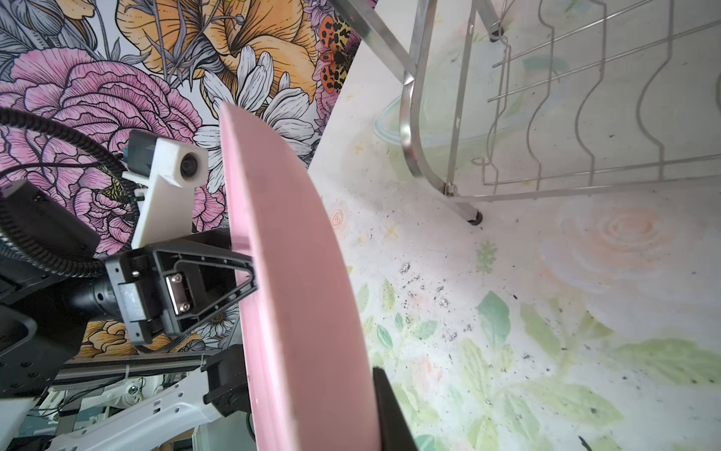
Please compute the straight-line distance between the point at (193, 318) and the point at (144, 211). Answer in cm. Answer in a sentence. The direct distance between the point at (193, 318) and the point at (144, 211) works out to 8.1 cm.
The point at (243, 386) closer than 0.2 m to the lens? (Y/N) N
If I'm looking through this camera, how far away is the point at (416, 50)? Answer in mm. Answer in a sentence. The point at (416, 50) lies at roughly 208 mm from the camera.
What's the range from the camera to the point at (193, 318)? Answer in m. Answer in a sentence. The estimated depth of the point at (193, 318) from the camera is 0.187 m.
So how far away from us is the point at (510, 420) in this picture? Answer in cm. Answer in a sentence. The distance from the camera to the point at (510, 420) is 23.5 cm.
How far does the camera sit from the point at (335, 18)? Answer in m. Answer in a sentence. Seen from the camera, the point at (335, 18) lies at a depth of 0.557 m.
